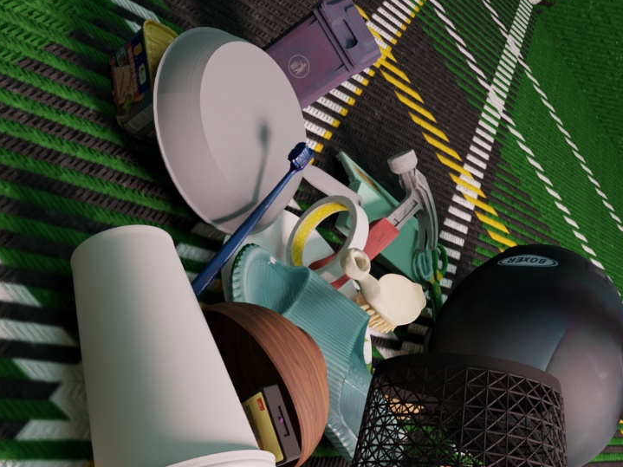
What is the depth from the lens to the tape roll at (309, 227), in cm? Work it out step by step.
Opposite edges: (348, 197), (312, 270)
Real span parallel to the image plane ~ 8.1 cm
Apparent span = sqrt((348 - 312)**2 + (270 - 197)**2) = 81 px
Focal length ~ 800 px
Distance = focal length * real span / apparent span = 800 * 8.1 / 81 = 80.0 cm
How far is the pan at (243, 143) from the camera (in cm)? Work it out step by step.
Opposite edges: (175, 38), (279, 216)
Real span parallel to the image plane ~ 21.4 cm
Apparent span = sqrt((279 - 175)**2 + (216 - 38)**2) = 206 px
Distance = focal length * real span / apparent span = 800 * 21.4 / 206 = 83.1 cm
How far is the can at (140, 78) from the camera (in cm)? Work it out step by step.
Opposite edges: (151, 19), (126, 131)
Real span parallel to the image plane ~ 10.8 cm
Apparent span = sqrt((151 - 126)**2 + (131 - 19)**2) = 115 px
Distance = focal length * real span / apparent span = 800 * 10.8 / 115 = 75.1 cm
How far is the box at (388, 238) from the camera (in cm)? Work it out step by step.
Opposite edges: (390, 157), (426, 283)
Real span parallel to the image plane ~ 17.4 cm
Apparent span = sqrt((426 - 390)**2 + (283 - 157)**2) = 131 px
Distance = focal length * real span / apparent span = 800 * 17.4 / 131 = 106.3 cm
